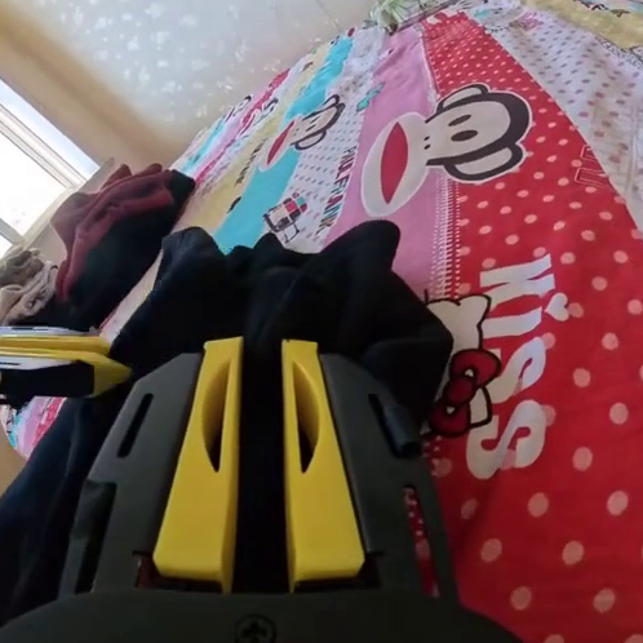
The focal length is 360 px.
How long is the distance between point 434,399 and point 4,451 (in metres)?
1.569

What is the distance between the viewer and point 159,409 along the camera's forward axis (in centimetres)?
8.2

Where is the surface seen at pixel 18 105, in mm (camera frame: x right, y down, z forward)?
(-1377, -1105, 1154)

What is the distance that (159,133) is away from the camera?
1.567 meters

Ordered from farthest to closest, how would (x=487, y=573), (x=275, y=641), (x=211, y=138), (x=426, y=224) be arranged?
(x=211, y=138)
(x=426, y=224)
(x=487, y=573)
(x=275, y=641)

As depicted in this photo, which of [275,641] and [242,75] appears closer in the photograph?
[275,641]

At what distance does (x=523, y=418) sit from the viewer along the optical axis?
0.115 metres

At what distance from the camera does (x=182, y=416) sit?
0.081m

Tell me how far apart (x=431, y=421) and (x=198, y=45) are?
1.695 m

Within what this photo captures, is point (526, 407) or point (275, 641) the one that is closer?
point (275, 641)

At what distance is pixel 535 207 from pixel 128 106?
1.924 m

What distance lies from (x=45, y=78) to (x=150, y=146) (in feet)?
2.251

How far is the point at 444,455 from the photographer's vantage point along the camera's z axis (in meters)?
0.124

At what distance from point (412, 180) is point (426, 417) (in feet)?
0.662

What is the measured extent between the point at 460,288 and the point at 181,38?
1676mm

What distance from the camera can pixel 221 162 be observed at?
2.452ft

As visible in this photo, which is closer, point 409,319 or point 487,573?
point 487,573

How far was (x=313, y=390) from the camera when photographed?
0.314 feet

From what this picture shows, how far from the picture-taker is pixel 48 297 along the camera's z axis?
0.617m

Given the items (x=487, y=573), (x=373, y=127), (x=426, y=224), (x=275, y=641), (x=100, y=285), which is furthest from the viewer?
(x=100, y=285)

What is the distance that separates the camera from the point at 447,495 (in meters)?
0.115

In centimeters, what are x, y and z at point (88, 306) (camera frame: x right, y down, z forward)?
(-42.6, -3.5, 57.2)

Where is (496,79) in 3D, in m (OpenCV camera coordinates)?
(0.184, -0.240, 0.302)
